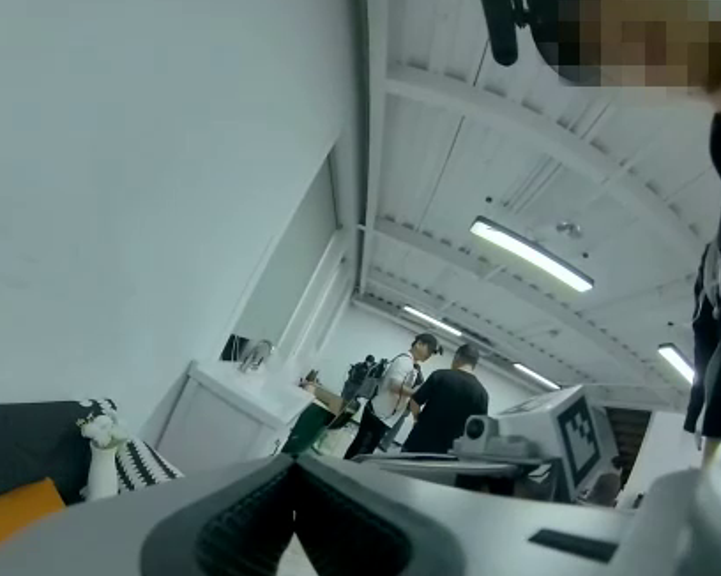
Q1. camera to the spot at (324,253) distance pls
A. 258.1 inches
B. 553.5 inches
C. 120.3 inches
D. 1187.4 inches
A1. C. 120.3 inches

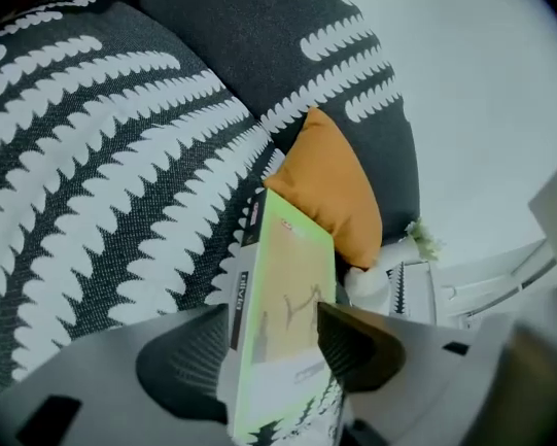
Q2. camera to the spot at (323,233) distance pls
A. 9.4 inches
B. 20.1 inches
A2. A. 9.4 inches

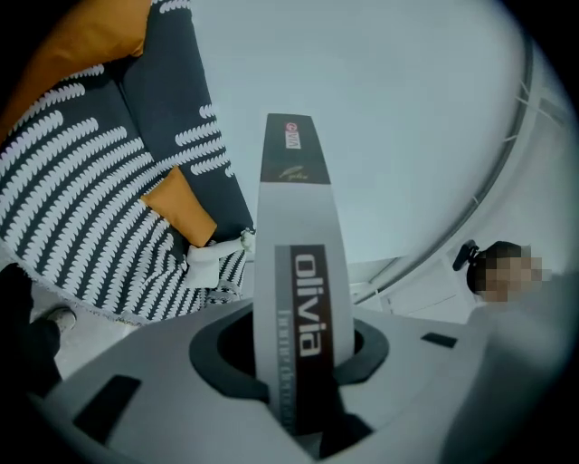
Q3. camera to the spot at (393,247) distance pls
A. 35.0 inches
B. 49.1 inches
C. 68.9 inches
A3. B. 49.1 inches

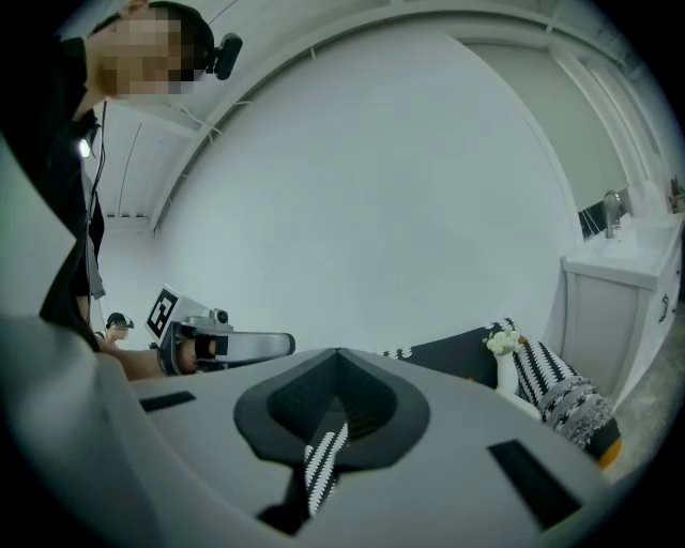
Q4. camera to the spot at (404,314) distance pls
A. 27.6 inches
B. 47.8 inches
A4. A. 27.6 inches

